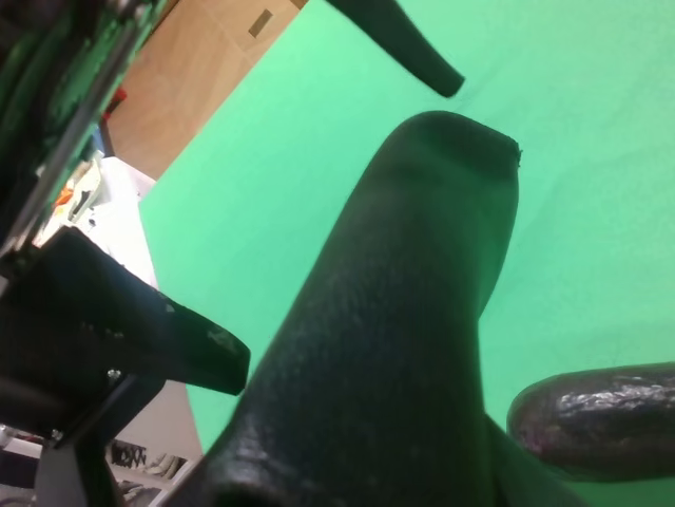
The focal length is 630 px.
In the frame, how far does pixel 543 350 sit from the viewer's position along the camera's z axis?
1.032 ft

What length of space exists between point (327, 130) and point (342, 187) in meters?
0.070

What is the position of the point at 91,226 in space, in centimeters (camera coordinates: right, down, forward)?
(-54.9, -7.0, 144.2)

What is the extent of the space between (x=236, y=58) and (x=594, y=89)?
2.384 metres

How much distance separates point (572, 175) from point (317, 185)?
0.671ft

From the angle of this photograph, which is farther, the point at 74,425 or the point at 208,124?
the point at 208,124

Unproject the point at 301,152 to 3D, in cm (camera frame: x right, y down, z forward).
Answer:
(-2.8, -8.8, 53.2)

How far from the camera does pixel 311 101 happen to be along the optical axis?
55.7 cm

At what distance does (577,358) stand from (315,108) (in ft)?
1.081

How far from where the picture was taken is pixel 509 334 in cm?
33.0

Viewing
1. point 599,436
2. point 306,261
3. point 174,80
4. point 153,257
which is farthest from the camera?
point 174,80

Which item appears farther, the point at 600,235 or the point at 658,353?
the point at 600,235

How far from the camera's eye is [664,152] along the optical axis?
0.323 metres

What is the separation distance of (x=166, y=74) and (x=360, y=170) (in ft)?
9.051

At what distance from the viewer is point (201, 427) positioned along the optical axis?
0.472 m

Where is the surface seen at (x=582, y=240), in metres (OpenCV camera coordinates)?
(0.127, -0.009, 0.329)

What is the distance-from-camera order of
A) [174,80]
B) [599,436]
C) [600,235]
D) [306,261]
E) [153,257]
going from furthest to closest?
1. [174,80]
2. [153,257]
3. [306,261]
4. [600,235]
5. [599,436]

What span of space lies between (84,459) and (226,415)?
116mm

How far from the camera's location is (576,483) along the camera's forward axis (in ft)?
0.894

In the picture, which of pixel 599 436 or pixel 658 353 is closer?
pixel 599 436

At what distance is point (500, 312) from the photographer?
1.114 ft

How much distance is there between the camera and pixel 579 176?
34.8 cm

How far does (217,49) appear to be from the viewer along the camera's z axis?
2.739 metres
